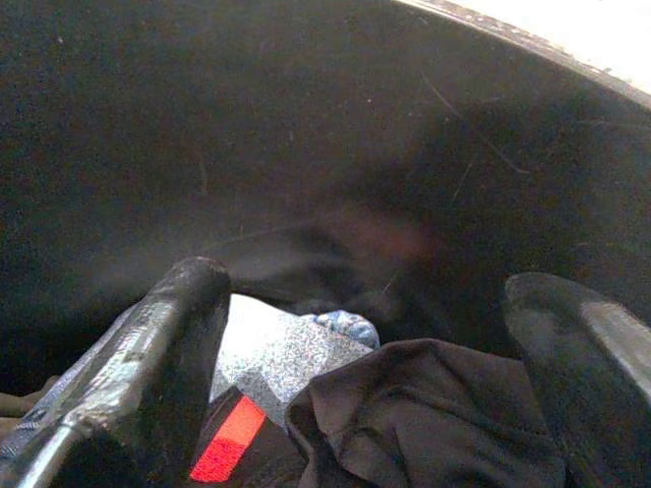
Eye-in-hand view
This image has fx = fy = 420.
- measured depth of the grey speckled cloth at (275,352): 213 millimeters
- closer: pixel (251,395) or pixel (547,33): Pixel (547,33)
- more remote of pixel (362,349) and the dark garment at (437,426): Pixel (362,349)
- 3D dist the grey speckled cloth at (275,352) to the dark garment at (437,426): 89 millimeters
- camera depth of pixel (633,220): 128 millimeters
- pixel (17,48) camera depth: 131 millimeters
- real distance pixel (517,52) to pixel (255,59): 79 millimeters
